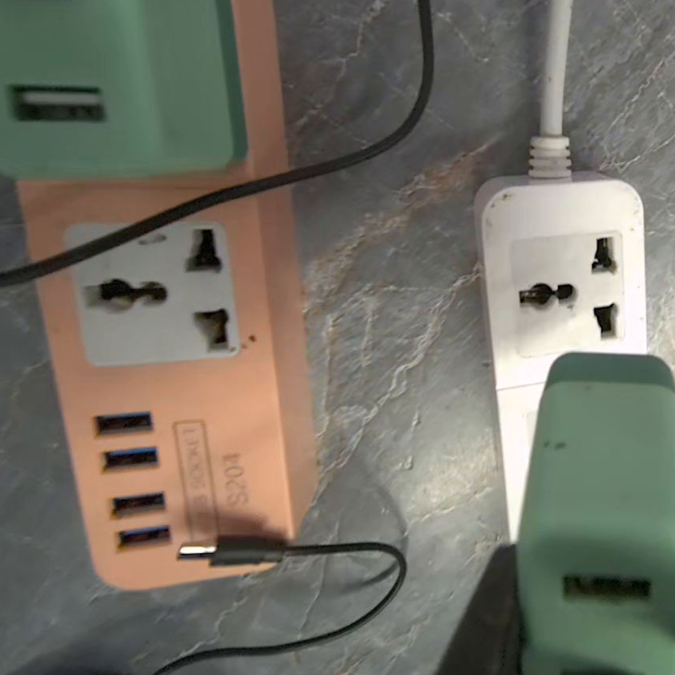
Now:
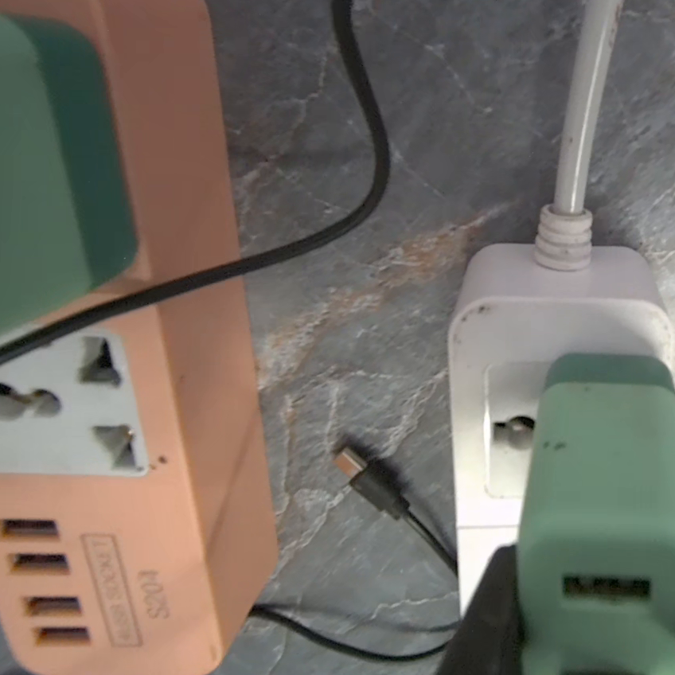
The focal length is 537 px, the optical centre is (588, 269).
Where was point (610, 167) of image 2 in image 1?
[577, 99]
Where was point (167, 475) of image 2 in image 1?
[255, 353]
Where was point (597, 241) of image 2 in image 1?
[574, 157]
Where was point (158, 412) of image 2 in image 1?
[251, 294]
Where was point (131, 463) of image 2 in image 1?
[225, 344]
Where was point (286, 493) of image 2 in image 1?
[326, 413]
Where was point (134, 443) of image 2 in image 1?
[228, 325]
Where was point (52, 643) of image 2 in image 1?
[133, 548]
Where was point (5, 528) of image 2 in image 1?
[100, 427]
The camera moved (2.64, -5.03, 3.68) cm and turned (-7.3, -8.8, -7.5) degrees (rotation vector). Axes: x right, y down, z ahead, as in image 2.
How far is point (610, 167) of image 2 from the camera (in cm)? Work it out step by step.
Same point in image 1: (577, 99)
Lens distortion: small, but non-square pixels can throw off triangulation
Depth by eye ≈ 13.2 cm
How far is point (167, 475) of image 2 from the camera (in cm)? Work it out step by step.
Same point in image 1: (255, 353)
Lens distortion: small, but non-square pixels can throw off triangulation
Depth by eye ≈ 11.7 cm
